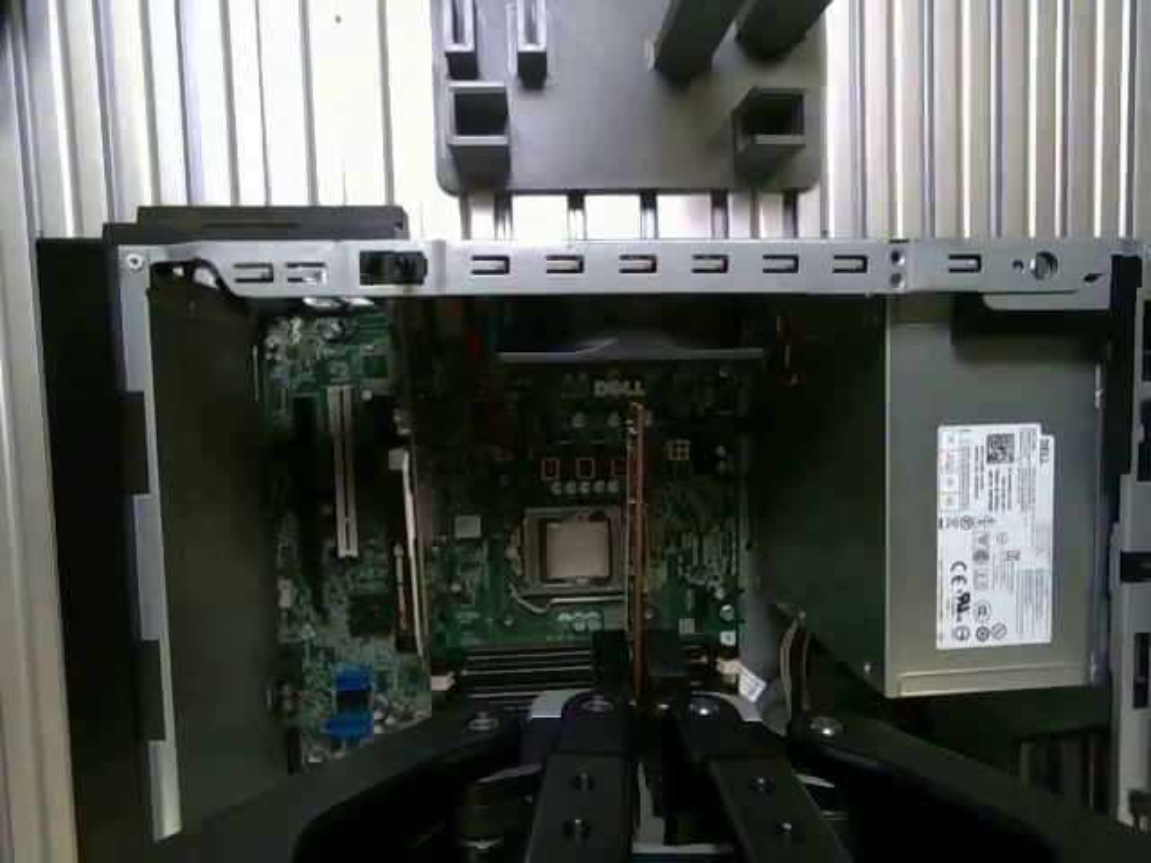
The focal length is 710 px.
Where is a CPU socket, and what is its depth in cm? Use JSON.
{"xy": [572, 543], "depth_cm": 37.3}
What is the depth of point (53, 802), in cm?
37.7
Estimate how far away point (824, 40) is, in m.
0.382
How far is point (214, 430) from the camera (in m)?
0.308
